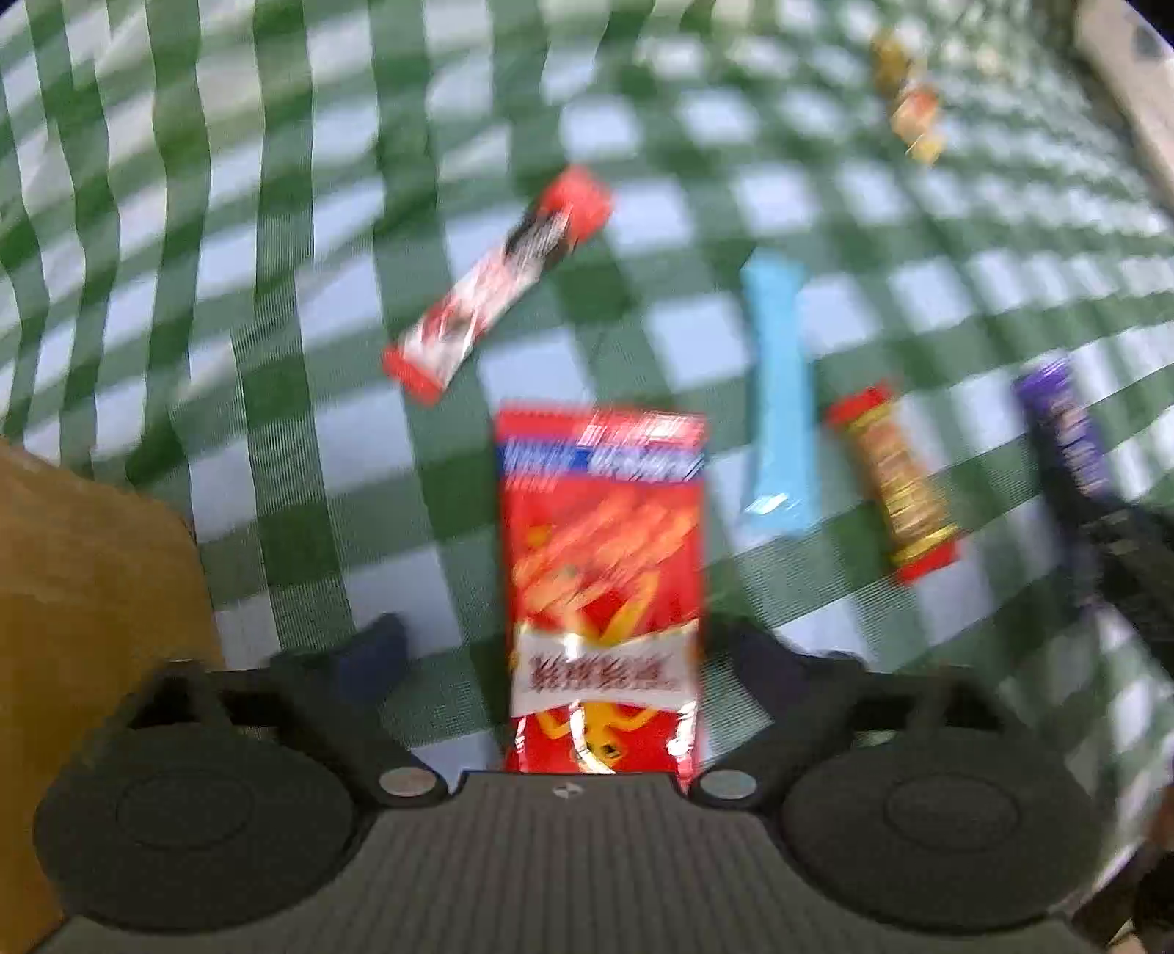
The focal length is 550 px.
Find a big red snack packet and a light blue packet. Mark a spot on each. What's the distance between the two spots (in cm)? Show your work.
Big red snack packet: pixel (601, 492), depth ≈ 15.8 cm
Light blue packet: pixel (784, 505), depth ≈ 16.5 cm
Difference across the image ≈ 5.9 cm
Depth difference = 16.5 - 15.8 = 0.7 cm
Straight-line distance = sqrt(difference across the image^2 + depth difference^2) = sqrt(5.9^2 + 0.7^2) = 5.9 cm
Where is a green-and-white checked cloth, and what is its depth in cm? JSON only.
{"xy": [238, 194], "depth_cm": 19.2}
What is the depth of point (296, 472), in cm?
16.6
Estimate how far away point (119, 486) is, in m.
0.164
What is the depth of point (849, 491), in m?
0.166
